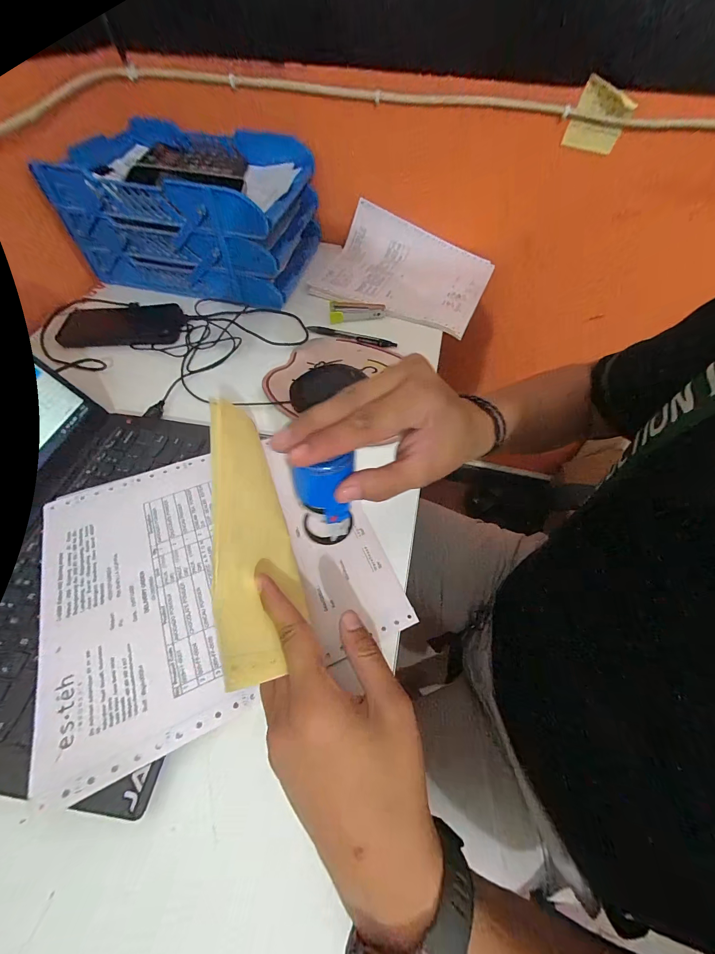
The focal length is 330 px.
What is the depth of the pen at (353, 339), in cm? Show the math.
Edge pixels: (307, 328), (396, 346)
Actual size parallel to the image plane ≈ 14.2 cm
Size in pixels = √((396 − 307)² + (346 − 328)²) = 91 px
Depth = focal length × actual size ÷ size in pixels = 330 × 14.2 ÷ 91 = 51.5 cm
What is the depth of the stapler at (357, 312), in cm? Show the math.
Edge pixels: (329, 312), (384, 312)
Actual size parallel to the image plane ≈ 9.2 cm
Size in pixels = 384 − 329 = 55 px
Depth = focal length × actual size ÷ size in pixels = 330 × 9.2 ÷ 55 = 55.2 cm
